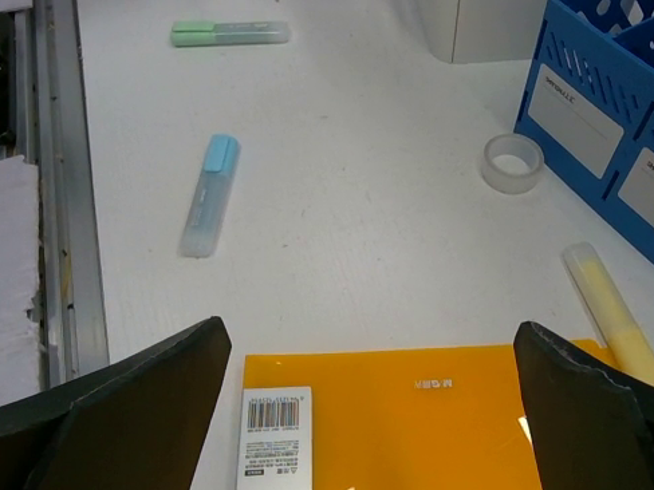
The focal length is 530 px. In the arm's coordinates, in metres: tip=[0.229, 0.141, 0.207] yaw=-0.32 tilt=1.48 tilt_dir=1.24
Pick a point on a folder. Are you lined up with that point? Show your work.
Folder: at (406, 483)
Where the gripper would land if lowered straight down: (370, 484)
Gap right in the image ≈ 0.022 m
Gap up in the image ≈ 0.001 m
Image right, in the arm's axes = (cos(yaw), sin(yaw)) = (cos(-0.32), sin(-0.32)) = (0.949, -0.315)
Image up, in the arm's axes = (-sin(yaw), cos(yaw)) = (0.315, 0.949)
Move = gap right * image right + gap up * image up = 0.022 * (0.949, -0.315) + 0.001 * (0.315, 0.949) = (0.021, -0.006) m
Target = tip + move = (0.229, 0.141) + (0.021, -0.006) = (0.250, 0.135) m
Distance to move = sqrt(0.021^2 + (-0.006)^2) = 0.022 m
Lined up (within 0.02 m)? 0.022 >= 0.02, so no
